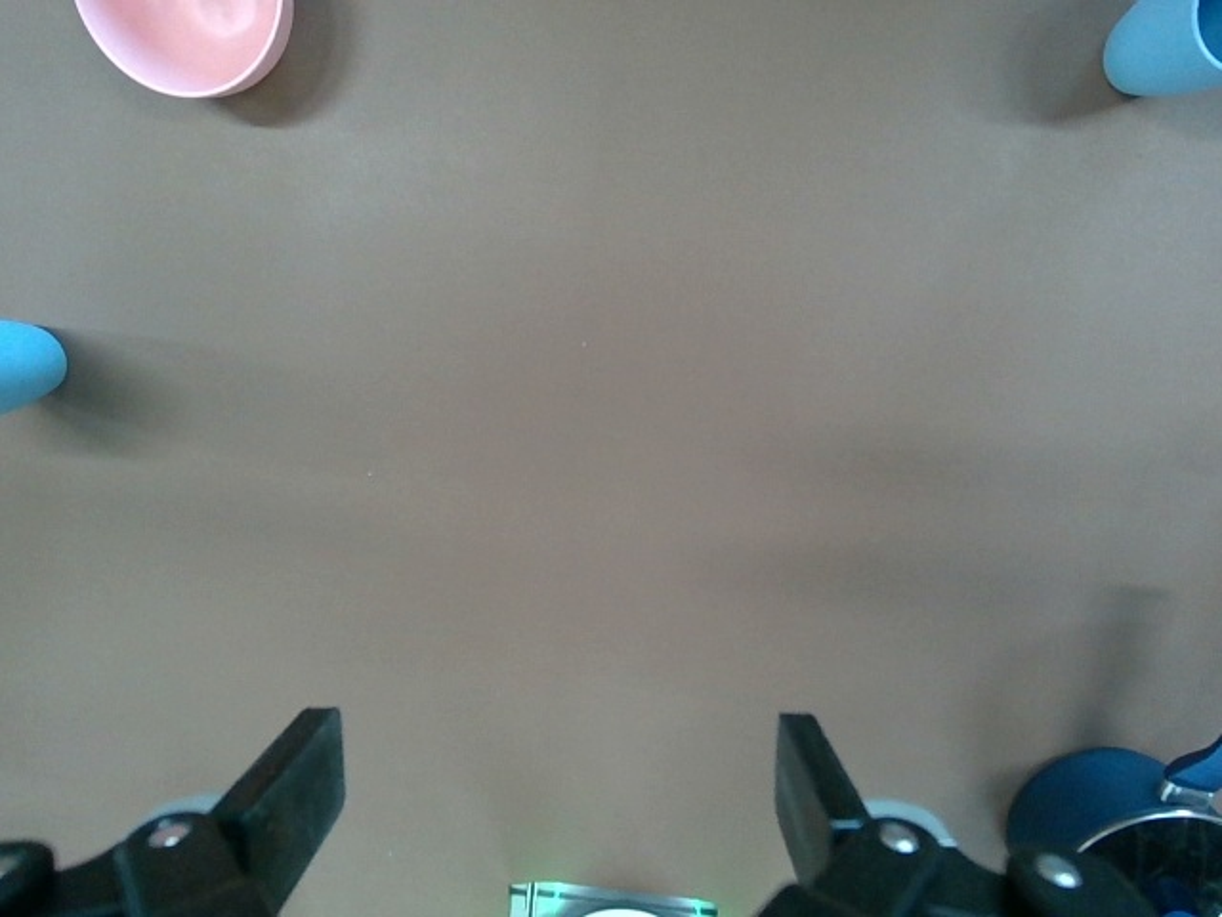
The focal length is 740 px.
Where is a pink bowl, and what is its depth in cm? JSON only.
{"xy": [193, 48], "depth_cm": 50.4}
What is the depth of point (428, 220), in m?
0.541
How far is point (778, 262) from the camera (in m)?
0.537
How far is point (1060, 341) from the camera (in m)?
0.541
